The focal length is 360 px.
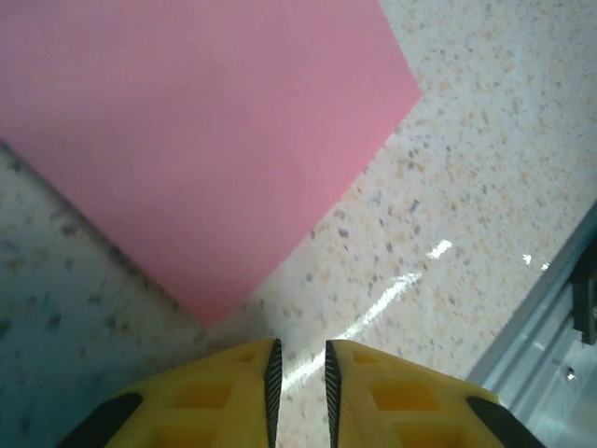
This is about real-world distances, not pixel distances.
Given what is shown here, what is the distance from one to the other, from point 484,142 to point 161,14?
13.1 centimetres

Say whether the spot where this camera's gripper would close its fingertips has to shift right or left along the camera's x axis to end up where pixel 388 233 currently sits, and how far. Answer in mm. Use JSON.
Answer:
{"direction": "right", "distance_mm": 29}

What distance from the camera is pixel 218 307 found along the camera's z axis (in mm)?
87

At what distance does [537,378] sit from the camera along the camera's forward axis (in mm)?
229

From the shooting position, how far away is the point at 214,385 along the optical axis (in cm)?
6.9

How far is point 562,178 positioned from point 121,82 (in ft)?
0.751

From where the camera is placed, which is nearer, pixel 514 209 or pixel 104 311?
pixel 104 311

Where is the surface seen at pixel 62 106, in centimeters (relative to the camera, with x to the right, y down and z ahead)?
(-4.1, -2.0, 6.3)

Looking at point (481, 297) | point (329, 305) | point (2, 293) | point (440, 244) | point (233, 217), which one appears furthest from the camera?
point (481, 297)

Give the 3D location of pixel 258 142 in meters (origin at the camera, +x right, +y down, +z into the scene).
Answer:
(-0.010, -0.020, 0.087)

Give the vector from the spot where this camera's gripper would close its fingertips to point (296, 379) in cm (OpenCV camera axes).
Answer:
(-0.2, 1.1, 1.3)

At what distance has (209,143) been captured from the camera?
80mm

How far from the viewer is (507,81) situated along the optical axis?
6.04 inches

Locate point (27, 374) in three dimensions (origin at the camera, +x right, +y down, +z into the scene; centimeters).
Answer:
(-5.0, 2.8, 6.6)

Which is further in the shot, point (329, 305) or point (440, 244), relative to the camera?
point (440, 244)

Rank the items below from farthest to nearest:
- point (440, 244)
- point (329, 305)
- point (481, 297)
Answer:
point (481, 297) → point (440, 244) → point (329, 305)

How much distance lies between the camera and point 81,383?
0.236 feet

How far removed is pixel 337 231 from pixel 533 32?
0.454 ft

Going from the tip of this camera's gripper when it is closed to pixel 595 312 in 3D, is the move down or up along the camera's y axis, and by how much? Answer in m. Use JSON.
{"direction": "down", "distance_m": 0.027}

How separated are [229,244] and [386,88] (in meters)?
0.068

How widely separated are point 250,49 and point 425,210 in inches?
3.27

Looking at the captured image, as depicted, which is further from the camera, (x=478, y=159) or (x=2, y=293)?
(x=478, y=159)

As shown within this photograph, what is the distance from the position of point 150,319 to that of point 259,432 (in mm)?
33

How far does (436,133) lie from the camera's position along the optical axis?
0.422ft

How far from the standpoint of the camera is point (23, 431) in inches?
2.65

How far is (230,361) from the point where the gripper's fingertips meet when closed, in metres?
0.024

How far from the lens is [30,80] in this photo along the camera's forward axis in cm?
6.0
